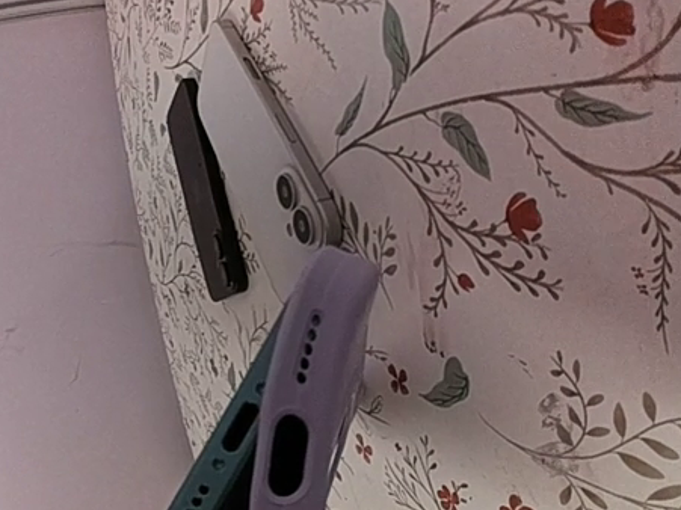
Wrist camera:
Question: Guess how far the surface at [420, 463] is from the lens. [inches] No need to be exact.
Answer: 7 in

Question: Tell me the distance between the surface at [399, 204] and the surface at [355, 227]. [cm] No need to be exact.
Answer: 3 cm

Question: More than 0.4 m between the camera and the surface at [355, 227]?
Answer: no

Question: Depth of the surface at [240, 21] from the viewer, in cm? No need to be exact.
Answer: 24 cm

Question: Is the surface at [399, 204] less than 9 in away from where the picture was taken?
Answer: yes

